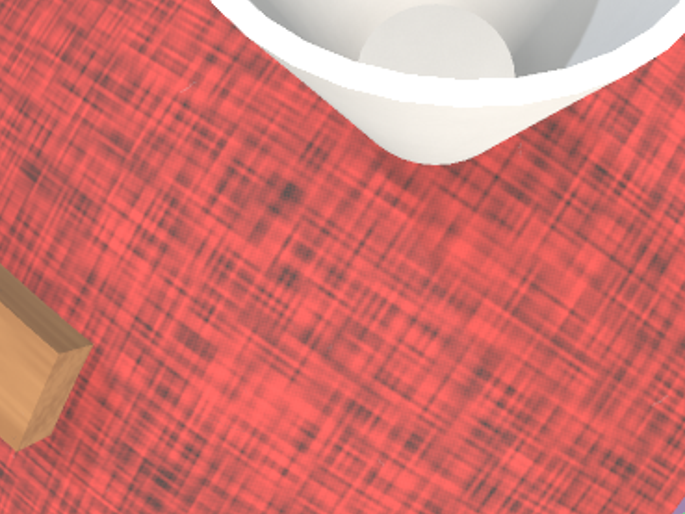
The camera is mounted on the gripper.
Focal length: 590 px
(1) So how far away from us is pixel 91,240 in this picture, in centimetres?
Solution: 17.6 cm
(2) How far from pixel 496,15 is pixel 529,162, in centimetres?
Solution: 4.3 cm
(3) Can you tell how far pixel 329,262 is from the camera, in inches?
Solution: 6.5 in
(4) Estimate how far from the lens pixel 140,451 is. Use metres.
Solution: 0.174 m
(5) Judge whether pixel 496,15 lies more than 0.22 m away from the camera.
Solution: No
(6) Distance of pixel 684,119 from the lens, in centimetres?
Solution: 15.3 cm
